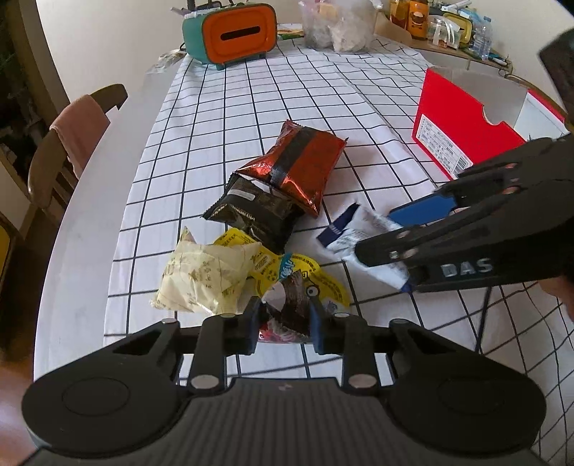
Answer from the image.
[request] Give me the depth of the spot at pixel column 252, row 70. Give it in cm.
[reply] 48.7 cm.
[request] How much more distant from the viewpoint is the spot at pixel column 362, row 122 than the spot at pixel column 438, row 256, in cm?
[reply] 24.9 cm.
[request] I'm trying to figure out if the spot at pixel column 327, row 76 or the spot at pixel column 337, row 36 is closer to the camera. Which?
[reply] The spot at pixel column 327, row 76.
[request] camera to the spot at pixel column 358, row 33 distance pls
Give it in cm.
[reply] 50.6 cm.
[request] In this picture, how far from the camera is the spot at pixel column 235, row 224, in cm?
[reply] 22.1 cm.
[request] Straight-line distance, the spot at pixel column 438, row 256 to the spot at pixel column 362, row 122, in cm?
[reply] 30.6 cm.
